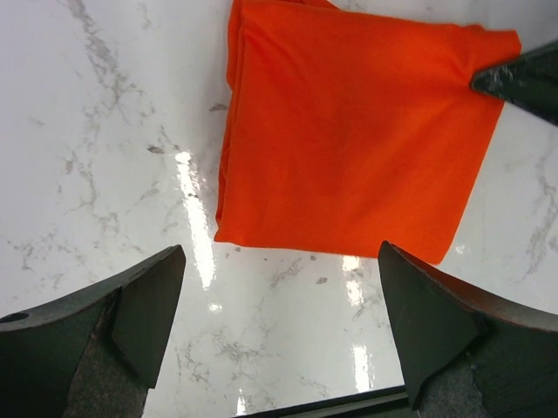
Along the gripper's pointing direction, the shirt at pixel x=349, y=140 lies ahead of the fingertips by 0.139 metres.
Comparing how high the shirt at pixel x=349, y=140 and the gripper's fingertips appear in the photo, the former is higher.
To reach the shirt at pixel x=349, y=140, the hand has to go right.
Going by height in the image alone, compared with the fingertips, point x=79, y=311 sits lower.
